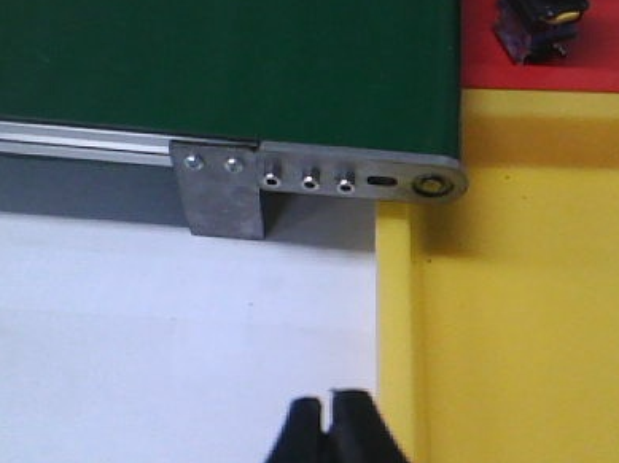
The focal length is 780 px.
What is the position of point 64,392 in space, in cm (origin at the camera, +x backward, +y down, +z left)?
(-32.1, 6.5, 9.9)

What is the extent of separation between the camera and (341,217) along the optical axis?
0.363 meters

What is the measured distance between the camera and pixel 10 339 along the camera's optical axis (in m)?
0.331

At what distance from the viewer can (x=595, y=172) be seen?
1.222ft

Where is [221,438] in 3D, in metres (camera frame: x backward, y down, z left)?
(-0.313, 0.082, 0.035)

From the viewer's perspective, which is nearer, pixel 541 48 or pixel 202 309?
pixel 202 309

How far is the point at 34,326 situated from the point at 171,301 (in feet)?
0.188

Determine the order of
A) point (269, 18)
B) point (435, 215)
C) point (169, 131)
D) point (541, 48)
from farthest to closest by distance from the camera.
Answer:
point (541, 48)
point (435, 215)
point (269, 18)
point (169, 131)

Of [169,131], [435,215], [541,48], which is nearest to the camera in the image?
[169,131]

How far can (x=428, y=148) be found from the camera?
295 millimetres

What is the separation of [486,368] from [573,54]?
0.183 meters

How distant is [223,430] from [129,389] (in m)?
0.043

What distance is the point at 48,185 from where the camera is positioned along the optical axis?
0.369m

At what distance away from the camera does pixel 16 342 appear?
0.331 meters

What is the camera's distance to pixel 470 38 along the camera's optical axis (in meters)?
0.416

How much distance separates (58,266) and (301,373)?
4.65 inches

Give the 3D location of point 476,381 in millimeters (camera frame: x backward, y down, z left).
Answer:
(-322, 62, -69)

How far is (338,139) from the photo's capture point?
297 millimetres

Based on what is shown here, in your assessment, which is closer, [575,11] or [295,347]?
[295,347]

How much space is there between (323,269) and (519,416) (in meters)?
0.103

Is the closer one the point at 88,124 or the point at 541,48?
the point at 88,124

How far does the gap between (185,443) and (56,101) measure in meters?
0.142

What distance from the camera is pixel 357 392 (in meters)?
0.112
